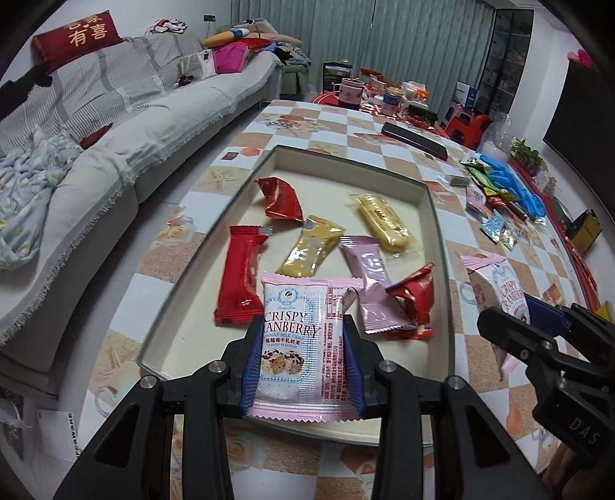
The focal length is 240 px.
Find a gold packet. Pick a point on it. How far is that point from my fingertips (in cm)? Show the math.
Where the fingertips would meet: pixel (301, 324), depth ~ 13.1 cm
Gold packet: pixel (319, 238), depth ~ 20.5 cm
Forward = object depth - fingertip depth = 20.5 - 13.1 = 7.4 cm
Right of the fingertips ~ 1.5 cm
Down from the fingertips ~ -5.6 cm
Straight-line distance = sqrt(forward**2 + right**2 + down**2) = sqrt(7.4**2 + 1.5**2 + (-5.6)**2) = 9.4 cm
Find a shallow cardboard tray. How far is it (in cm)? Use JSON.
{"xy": [184, 339], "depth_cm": 15.7}
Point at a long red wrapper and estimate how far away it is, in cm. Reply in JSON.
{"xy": [240, 302], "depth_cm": 16.3}
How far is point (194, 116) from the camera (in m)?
0.893
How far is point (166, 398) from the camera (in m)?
0.063
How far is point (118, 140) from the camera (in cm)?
60.8
